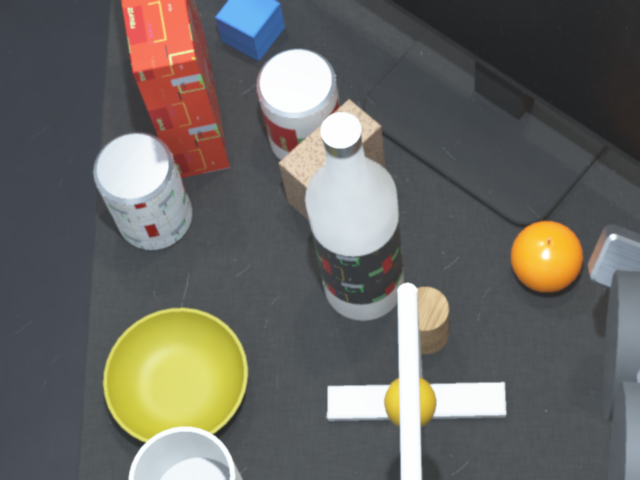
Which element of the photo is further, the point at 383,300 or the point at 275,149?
the point at 275,149

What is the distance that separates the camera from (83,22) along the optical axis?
248.1 cm

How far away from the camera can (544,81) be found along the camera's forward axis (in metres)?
1.273

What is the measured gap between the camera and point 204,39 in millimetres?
1440

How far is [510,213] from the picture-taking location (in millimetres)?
1353

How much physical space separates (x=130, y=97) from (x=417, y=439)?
59.8cm

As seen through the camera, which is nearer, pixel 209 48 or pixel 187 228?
pixel 187 228

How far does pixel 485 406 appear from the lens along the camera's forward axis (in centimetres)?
127.5

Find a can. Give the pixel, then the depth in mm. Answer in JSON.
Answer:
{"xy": [143, 190], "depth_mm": 1284}

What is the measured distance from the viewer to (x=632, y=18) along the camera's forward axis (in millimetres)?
1097

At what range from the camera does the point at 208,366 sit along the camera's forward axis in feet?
4.336

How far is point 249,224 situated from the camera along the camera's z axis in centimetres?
138.3

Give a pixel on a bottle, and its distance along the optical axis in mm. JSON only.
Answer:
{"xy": [355, 225], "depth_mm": 1153}

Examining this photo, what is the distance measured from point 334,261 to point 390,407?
203 millimetres

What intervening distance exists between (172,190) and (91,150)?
3.611ft

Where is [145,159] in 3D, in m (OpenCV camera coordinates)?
(-0.159, -0.073, 1.297)

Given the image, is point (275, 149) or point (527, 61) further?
point (275, 149)

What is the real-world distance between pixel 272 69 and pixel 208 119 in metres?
0.076

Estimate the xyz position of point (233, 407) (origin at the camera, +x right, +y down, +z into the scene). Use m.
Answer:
(-0.078, 0.150, 1.277)
